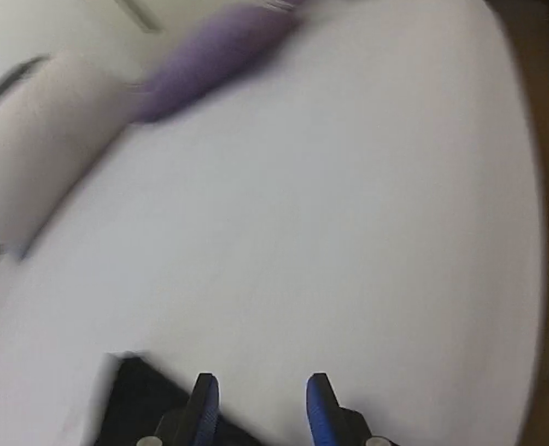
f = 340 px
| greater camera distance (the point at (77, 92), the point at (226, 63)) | The point at (77, 92) |
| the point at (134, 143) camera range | 72 cm |
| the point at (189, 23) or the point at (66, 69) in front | The point at (66, 69) |
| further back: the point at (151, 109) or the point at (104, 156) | The point at (104, 156) |
